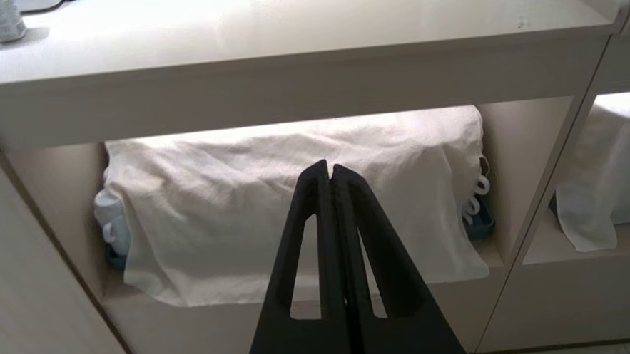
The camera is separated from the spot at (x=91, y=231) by 854 millimetres.
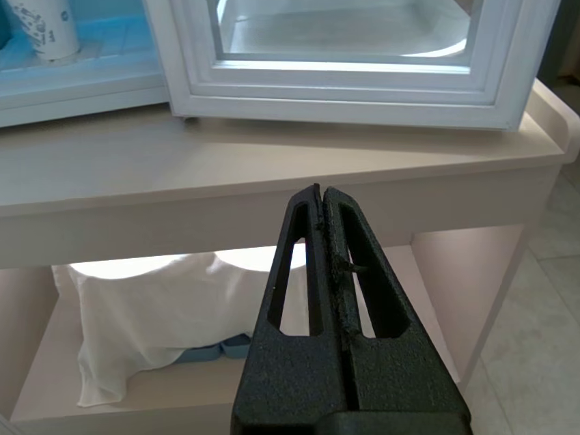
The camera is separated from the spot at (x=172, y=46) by 447 millimetres.
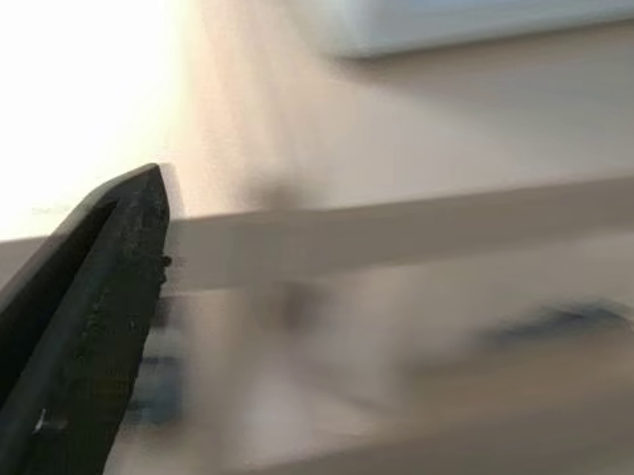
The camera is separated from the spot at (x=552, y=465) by 1295 millimetres.
